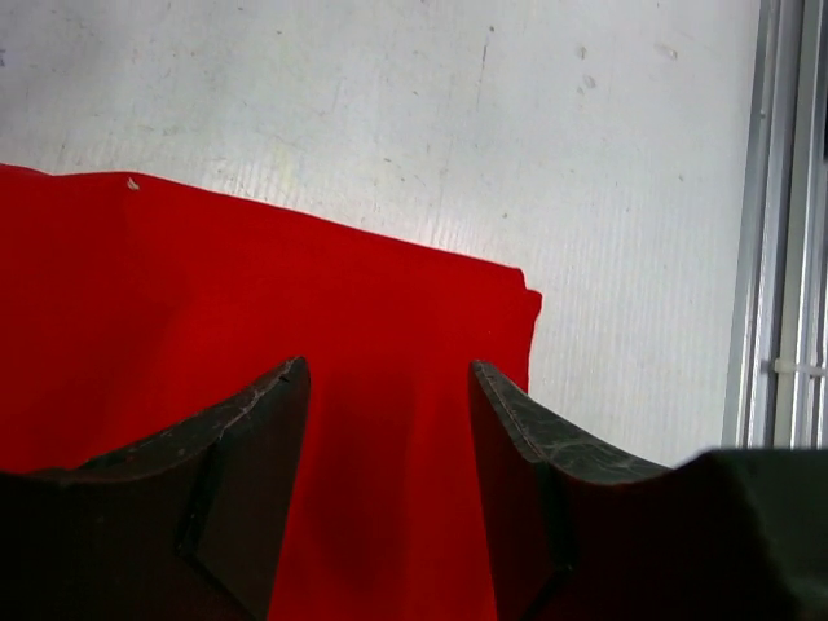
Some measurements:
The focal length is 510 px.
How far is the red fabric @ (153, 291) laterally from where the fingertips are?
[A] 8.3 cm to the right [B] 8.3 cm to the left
[B]
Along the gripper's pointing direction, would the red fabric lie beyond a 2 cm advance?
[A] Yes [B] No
[A]
